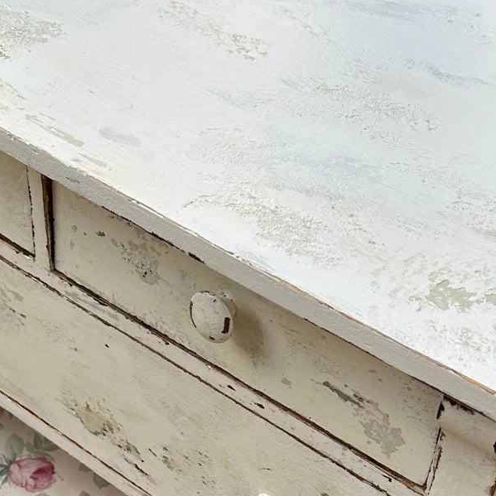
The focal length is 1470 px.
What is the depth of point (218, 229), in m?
1.148
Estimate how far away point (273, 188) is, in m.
1.189
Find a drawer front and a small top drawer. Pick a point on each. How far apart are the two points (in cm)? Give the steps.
Drawer front: pixel (111, 397), depth ≈ 139.5 cm
Small top drawer: pixel (250, 336), depth ≈ 120.8 cm
Offset across the image ≈ 13.1 cm
Depth offset = 139.5 - 120.8 = 18.7 cm
Total distance = √(offset across the image² + depth offset²) = √(13.1² + 18.7²) = 22.8 cm
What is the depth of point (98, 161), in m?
1.204
